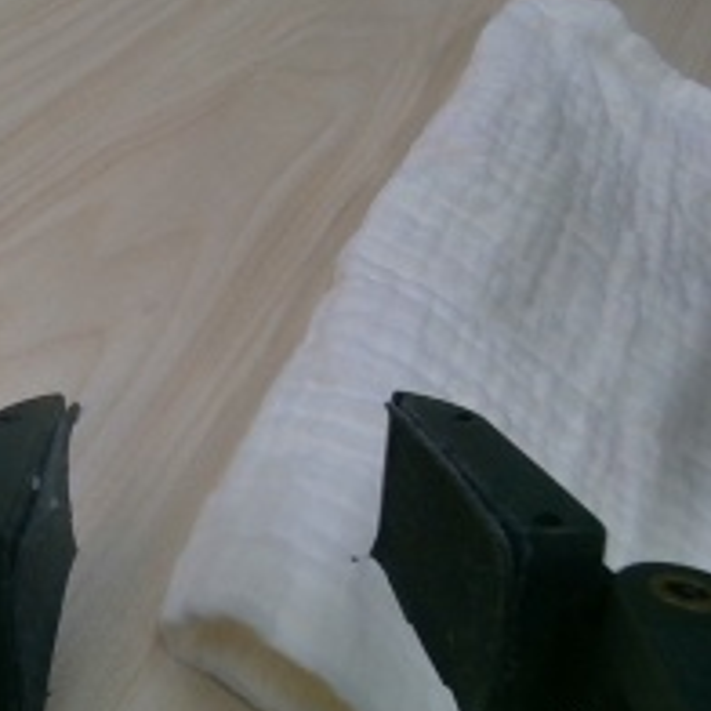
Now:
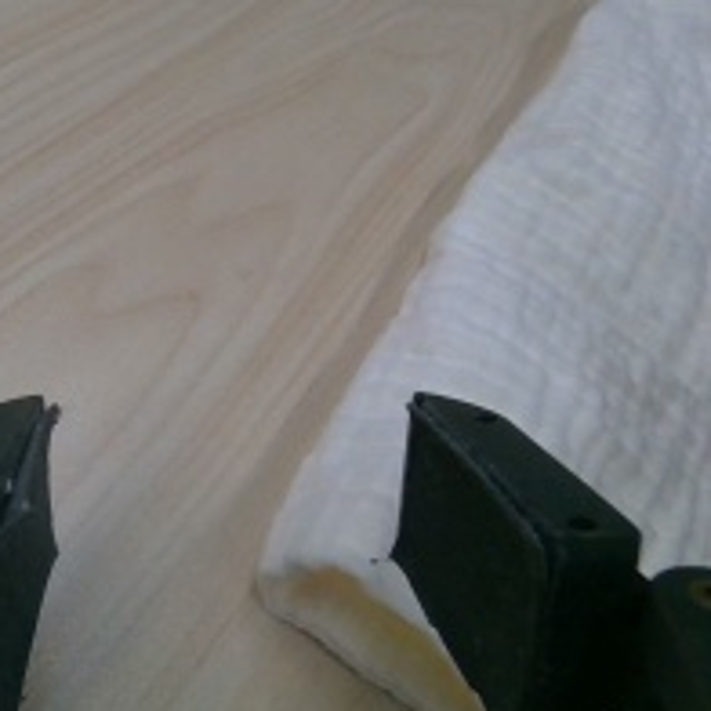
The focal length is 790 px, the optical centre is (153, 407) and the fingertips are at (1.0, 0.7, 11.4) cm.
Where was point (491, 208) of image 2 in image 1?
[395, 228]
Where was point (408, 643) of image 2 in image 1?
[314, 686]
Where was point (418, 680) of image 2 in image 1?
out of view
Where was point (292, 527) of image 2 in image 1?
[190, 573]
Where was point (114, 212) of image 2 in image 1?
[14, 248]
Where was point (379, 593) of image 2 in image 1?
[282, 637]
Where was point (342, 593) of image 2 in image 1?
[244, 638]
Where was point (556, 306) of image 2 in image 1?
[460, 326]
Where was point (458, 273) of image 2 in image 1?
[362, 297]
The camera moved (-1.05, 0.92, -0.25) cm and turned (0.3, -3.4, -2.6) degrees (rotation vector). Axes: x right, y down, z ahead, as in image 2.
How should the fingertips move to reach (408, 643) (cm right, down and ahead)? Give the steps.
Same point in image 1: (314, 686)
Lens distortion: small
With the camera's turn undone = (314, 686) rotated by (-0.3, 3.4, 2.6) degrees = (351, 703)
Disparity in y = 703 - 643 = 60 px
Pixels from centre = 703 - 407 = 296 px
Depth = (focal length * move down - pixels from centre * move ahead) / disparity = (790 * 0.92 - 296 * (-0.25)) / 60 = (726.8 - (-74)) / 60 = 800.8 / 60 = 13.3 cm
Right of the camera = (x - centre x) * depth / focal length = (408 - 153) * 13.3 / 790 = 4.3 cm
Down from the camera = (y - centre y) * depth / focal length = (643 - 407) * 13.3 / 790 = 4.0 cm
From the fingertips = (right, down, depth) - fingertips = (4.3, 4.0, 13.3) - (1.0, 0.7, 11.4) = (3.3, 3.3, 1.9) cm
Between the fingers? no
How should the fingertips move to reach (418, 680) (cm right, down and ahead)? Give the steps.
Same point in image 1: out of view, so can't triangulate
Depth: about 13.5 cm
Right of the camera = (x - centre x) * depth / focal length = (418 - 153) * 13.5 / 790 = 4.5 cm
Down from the camera = (y - centre y) * depth / focal length = (680 - 407) * 13.5 / 790 = 4.7 cm
From the fingertips = (right, down, depth) - fingertips = (4.5, 4.7, 13.5) - (1.0, 0.7, 11.4) = (3.5, 4.0, 2.1) cm
Between the fingers? no
